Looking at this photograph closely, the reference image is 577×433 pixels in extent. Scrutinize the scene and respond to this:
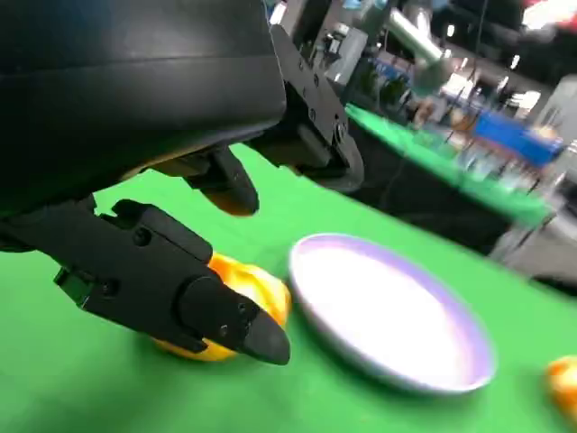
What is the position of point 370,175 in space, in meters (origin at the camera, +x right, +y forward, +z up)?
(0.224, 1.028, 0.123)

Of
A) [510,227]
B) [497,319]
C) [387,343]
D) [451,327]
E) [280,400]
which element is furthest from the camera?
[510,227]

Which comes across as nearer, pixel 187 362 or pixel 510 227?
pixel 187 362

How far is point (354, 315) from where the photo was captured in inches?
12.43

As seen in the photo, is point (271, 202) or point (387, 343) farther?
point (271, 202)

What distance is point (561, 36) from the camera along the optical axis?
4.57 meters

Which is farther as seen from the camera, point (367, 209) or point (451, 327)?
point (367, 209)

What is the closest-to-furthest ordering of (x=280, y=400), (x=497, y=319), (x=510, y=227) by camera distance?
1. (x=280, y=400)
2. (x=497, y=319)
3. (x=510, y=227)

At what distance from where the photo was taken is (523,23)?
4.64 metres

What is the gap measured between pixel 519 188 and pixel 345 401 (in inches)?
41.61

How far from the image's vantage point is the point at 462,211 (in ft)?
3.27

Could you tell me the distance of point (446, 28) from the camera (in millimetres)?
4806

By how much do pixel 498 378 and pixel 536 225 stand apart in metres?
0.77

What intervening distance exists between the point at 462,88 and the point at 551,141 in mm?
4640

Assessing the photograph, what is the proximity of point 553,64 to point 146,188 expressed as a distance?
597.0 cm

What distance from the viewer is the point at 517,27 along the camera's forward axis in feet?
15.34

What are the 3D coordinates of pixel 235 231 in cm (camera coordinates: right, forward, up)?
(-6.0, 37.1, -1.4)

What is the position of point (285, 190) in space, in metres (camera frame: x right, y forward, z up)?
(-0.012, 0.544, 0.041)

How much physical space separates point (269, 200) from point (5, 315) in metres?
0.33

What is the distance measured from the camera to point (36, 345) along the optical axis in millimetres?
180

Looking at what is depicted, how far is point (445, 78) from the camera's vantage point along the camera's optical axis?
4.901 ft

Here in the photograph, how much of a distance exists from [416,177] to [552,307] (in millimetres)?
515

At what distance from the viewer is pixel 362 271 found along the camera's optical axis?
38.6 cm
